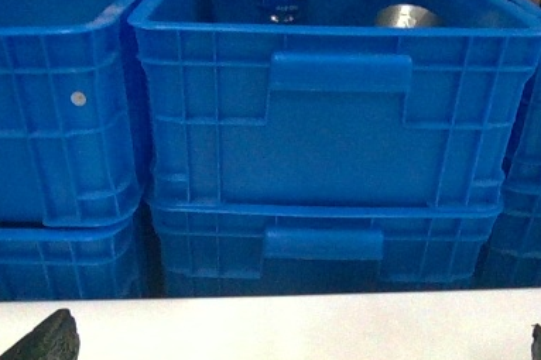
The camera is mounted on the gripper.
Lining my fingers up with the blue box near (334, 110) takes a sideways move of 48 millimeters right.
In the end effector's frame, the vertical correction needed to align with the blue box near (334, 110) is 104 millimeters down.
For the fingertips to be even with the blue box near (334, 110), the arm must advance 338 millimeters.
